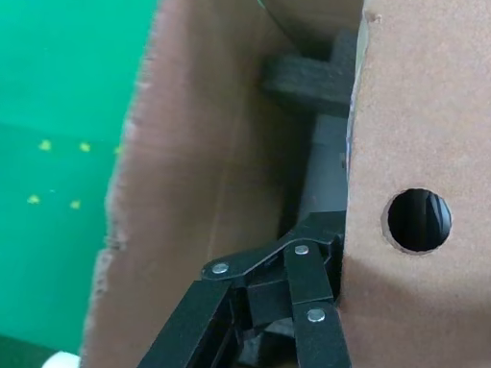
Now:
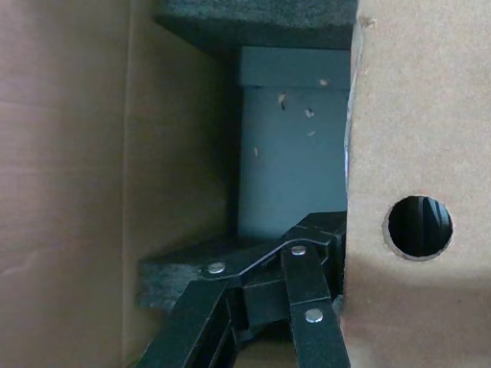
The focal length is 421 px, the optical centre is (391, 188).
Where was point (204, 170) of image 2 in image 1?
[268, 206]
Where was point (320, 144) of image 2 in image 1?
hidden
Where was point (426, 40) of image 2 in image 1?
moved
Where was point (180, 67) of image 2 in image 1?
[267, 124]
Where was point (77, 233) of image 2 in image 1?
[180, 250]
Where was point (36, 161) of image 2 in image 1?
[169, 194]
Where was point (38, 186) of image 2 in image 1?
[167, 212]
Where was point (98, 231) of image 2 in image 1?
[192, 249]
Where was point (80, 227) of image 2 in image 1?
[183, 245]
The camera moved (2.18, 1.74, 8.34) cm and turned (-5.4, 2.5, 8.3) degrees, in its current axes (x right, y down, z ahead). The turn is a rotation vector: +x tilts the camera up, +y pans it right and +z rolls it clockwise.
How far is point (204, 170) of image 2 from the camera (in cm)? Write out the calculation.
Same point in image 1: (268, 206)
Lens distortion: small
Corrected for the turn = (268, 206) rotated by (5.4, -2.5, -8.3) degrees = (249, 186)
Shift in x = 249 - 204 = 45 px
Pixels from centre = 249 - 391 = -142 px
Depth = (focal length * move right - pixels from centre * move ahead) / shift = (421 * 2.18 - (-142) * 8.34) / 45 = (917.78 - (-1184.28)) / 45 = 2102.06 / 45 = 46.7 cm
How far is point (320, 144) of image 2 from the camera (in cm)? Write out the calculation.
Same point in image 1: hidden, so can't triangulate
Depth by eye: about 44.9 cm
